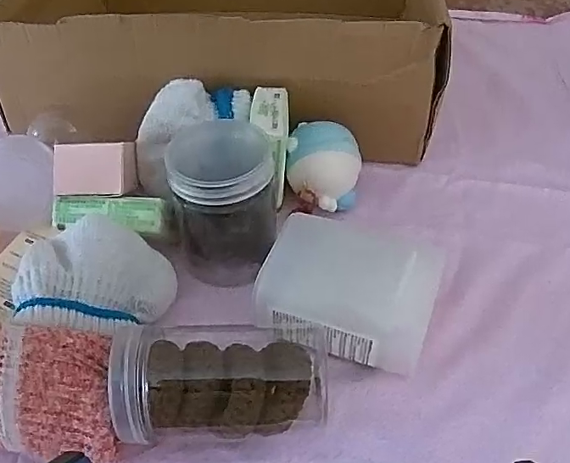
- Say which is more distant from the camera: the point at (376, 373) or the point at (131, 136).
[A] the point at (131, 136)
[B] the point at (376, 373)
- A
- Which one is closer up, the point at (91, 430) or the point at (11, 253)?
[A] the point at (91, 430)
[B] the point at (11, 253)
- A
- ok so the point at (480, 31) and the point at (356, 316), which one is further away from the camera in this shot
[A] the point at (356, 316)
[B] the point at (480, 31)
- B
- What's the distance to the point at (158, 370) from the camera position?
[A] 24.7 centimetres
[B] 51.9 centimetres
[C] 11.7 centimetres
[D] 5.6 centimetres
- A
